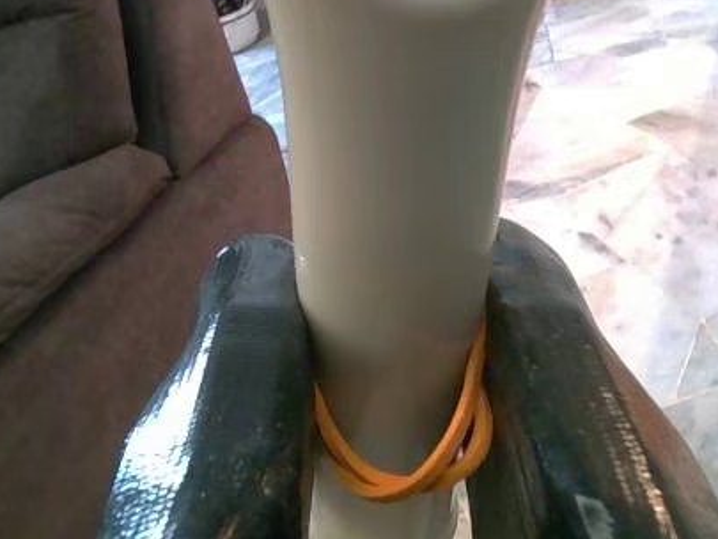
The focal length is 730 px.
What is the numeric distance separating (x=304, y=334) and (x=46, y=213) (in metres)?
0.803

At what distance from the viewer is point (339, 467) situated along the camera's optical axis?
7.8cm

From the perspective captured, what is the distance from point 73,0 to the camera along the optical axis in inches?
31.60

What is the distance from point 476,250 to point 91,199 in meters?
0.815

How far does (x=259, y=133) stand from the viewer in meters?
1.044

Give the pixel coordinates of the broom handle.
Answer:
[405, 155]

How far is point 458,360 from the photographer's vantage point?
0.073m

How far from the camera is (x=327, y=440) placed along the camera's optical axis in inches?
3.02

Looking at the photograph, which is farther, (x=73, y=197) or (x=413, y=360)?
(x=73, y=197)

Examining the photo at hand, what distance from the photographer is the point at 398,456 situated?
8.0 cm

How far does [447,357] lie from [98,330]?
0.815 m

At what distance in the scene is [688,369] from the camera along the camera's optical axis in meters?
1.056

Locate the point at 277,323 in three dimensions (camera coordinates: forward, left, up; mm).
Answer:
(72, 8, -5)

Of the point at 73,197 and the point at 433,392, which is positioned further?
the point at 73,197

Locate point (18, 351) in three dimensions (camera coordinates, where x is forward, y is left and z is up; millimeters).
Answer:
(772, 369, -89)

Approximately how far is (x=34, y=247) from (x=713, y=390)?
2.936ft

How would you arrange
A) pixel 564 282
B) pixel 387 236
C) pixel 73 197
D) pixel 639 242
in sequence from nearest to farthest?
pixel 387 236 < pixel 564 282 < pixel 73 197 < pixel 639 242

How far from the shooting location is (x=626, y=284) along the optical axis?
1226 mm
